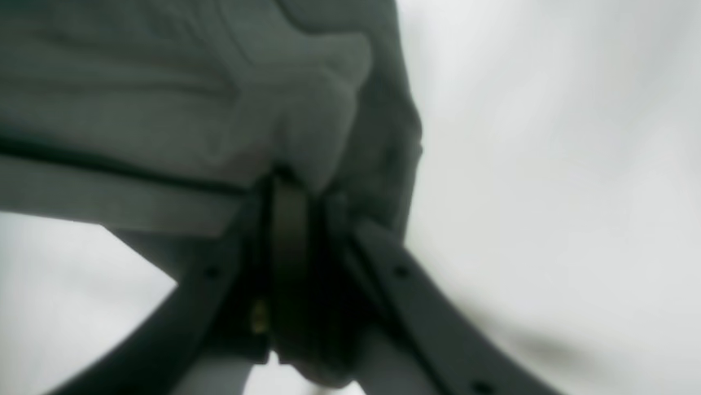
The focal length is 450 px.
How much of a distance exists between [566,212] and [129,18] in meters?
0.18

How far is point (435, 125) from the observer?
0.551 ft

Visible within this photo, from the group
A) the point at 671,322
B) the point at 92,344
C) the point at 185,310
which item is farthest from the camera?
the point at 92,344

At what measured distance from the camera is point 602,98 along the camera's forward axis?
154mm

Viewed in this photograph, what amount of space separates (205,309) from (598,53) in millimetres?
148

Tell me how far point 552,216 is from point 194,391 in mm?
132

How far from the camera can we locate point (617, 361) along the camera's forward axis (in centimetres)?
14.8

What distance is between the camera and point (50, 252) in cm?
22.0

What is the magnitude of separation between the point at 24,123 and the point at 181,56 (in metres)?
0.08

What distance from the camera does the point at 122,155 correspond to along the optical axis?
0.570 ft

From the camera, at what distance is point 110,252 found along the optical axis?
0.684 ft

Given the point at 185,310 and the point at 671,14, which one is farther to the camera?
the point at 671,14

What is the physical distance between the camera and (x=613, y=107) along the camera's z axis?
0.501ft

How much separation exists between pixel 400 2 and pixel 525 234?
0.310ft

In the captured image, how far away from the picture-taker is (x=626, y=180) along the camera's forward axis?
0.15 metres

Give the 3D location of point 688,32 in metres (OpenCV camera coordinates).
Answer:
(0.102, -0.050, 0.148)

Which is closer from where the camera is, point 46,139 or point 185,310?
point 185,310

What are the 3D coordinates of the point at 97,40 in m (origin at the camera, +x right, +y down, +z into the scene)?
(-0.108, -0.067, 0.185)

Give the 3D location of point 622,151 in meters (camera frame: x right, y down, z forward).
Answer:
(0.086, -0.014, 0.152)

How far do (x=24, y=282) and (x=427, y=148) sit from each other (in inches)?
8.78

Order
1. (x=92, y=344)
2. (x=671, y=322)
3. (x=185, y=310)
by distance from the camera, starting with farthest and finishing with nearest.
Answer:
(x=92, y=344) > (x=671, y=322) > (x=185, y=310)

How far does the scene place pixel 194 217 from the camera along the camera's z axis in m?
0.16
